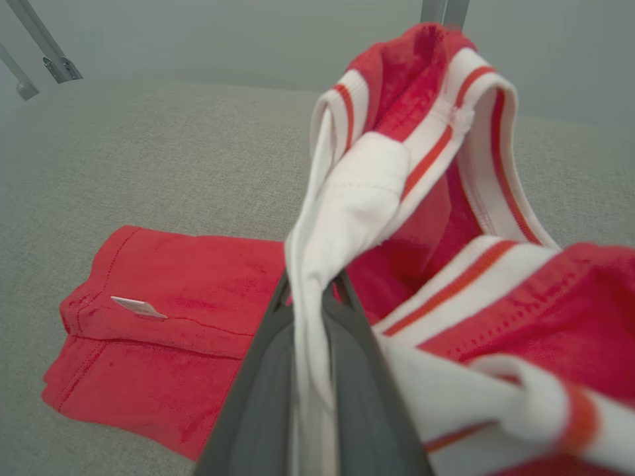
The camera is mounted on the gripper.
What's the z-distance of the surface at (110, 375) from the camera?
Roughly 21.9 cm.
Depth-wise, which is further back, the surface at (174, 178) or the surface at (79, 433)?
The surface at (174, 178) is more distant.
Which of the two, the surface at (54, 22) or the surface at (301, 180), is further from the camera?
It's the surface at (54, 22).
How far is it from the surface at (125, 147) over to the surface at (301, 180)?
Around 22.7 cm.
